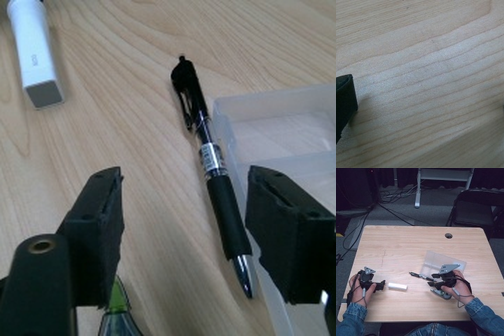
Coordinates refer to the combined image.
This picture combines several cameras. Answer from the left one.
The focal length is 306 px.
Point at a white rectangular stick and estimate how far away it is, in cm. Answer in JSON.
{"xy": [33, 53], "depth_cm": 18.3}
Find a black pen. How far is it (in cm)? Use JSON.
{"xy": [213, 174], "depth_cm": 14.5}
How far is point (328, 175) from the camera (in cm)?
15.4
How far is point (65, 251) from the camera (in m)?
0.064
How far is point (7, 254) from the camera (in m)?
0.139
